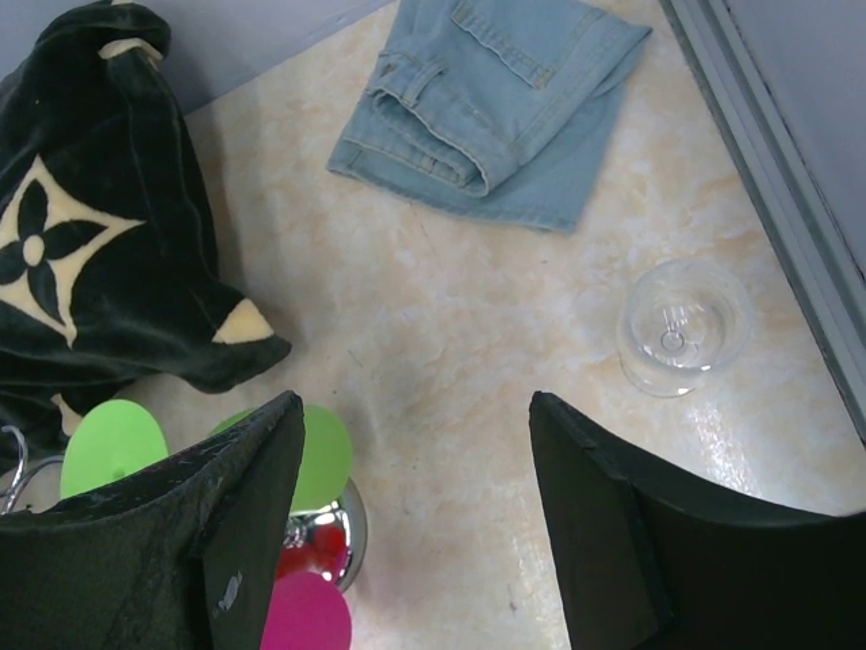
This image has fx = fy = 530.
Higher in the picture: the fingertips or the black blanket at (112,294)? the black blanket at (112,294)
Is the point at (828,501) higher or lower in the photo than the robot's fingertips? lower
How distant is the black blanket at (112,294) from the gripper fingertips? roughly 37.2 centimeters
